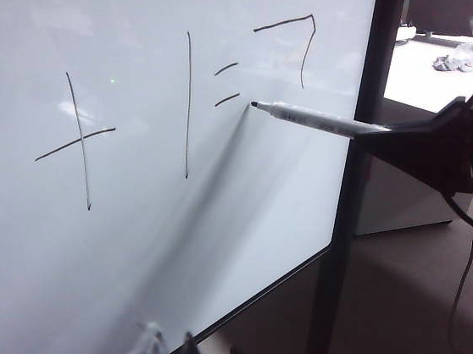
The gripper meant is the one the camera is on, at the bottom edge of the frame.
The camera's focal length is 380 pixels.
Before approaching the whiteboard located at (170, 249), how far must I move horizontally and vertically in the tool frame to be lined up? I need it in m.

left 0.032, down 0.158

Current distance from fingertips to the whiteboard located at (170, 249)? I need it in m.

0.294

